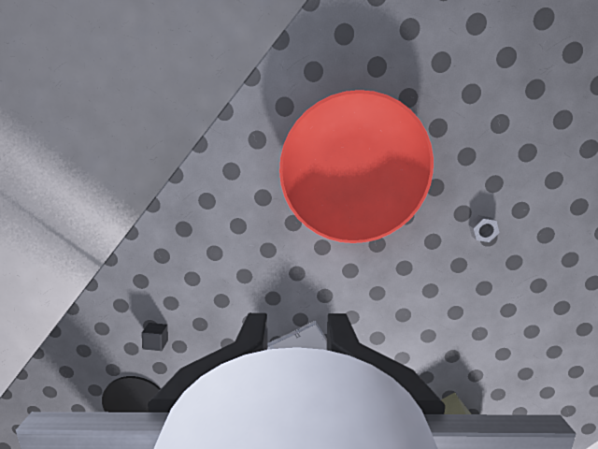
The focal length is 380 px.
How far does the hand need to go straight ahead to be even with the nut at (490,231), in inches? 11.5 inches
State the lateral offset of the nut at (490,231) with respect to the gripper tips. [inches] 8.5 inches right
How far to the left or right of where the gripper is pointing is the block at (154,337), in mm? 176 millimetres left
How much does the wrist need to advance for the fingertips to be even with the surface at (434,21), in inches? 11.7 inches
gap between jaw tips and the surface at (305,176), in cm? 29.4 centimetres
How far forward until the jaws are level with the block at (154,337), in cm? 28.6 centimetres
